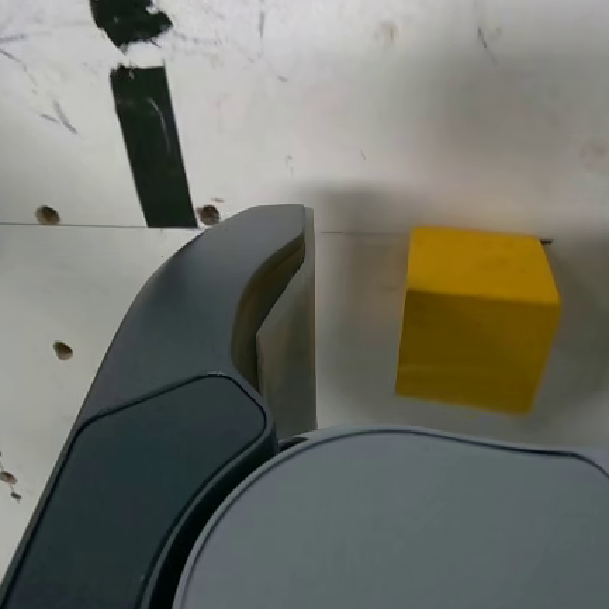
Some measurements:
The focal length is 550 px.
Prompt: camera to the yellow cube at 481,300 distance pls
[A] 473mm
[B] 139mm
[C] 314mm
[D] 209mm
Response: B

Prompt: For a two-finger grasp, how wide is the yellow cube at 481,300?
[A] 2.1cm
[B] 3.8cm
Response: B

